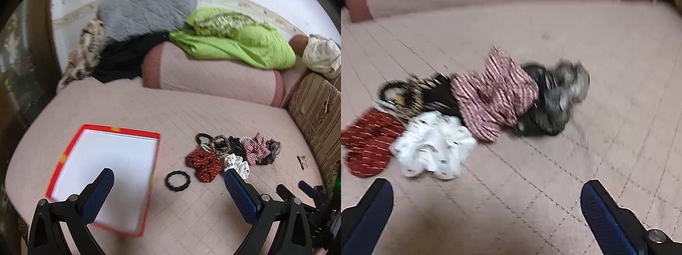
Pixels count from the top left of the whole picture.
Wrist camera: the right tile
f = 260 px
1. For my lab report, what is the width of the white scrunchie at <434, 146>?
About 68 mm
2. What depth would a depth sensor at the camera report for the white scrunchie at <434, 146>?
About 235 mm
